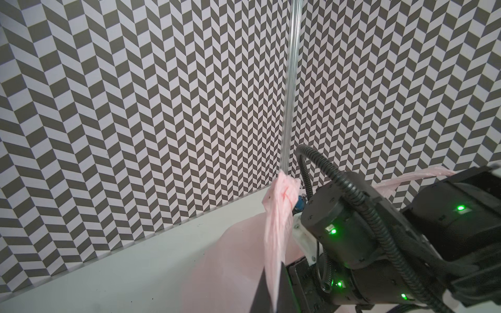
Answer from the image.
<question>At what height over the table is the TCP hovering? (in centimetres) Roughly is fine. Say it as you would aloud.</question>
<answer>Twenty-eight centimetres.</answer>
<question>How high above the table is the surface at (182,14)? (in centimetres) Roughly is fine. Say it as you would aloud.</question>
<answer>Fifty centimetres.</answer>
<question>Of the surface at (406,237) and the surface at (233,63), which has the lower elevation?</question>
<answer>The surface at (406,237).</answer>
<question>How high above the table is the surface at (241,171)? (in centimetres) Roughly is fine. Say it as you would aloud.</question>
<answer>Eight centimetres.</answer>
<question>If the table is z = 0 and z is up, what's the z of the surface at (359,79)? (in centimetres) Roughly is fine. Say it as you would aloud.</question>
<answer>Forty centimetres.</answer>
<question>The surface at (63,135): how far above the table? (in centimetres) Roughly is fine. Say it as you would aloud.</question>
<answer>Twenty-six centimetres.</answer>
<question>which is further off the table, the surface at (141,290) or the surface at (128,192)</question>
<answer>The surface at (128,192).</answer>
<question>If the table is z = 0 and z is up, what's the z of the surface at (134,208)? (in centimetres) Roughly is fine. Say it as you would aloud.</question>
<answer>Eight centimetres.</answer>
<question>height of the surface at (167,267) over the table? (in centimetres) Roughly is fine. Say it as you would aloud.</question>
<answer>Zero centimetres.</answer>
